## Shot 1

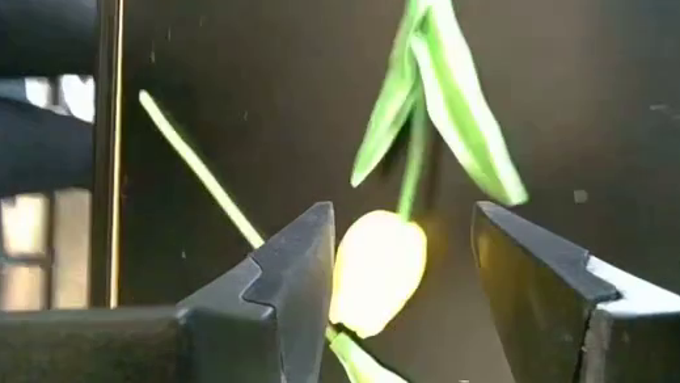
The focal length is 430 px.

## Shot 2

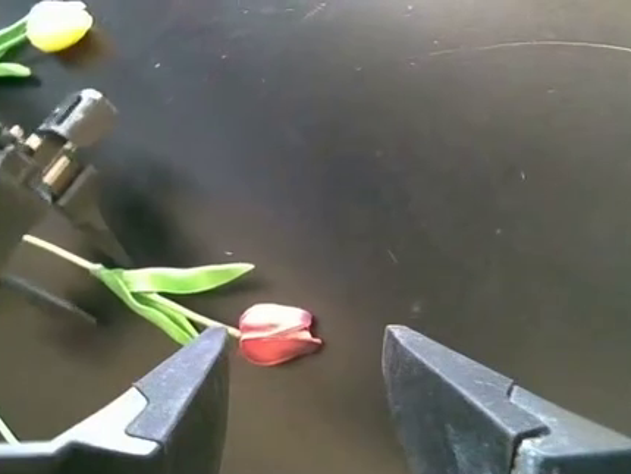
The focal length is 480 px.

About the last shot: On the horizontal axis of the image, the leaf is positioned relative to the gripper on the left.
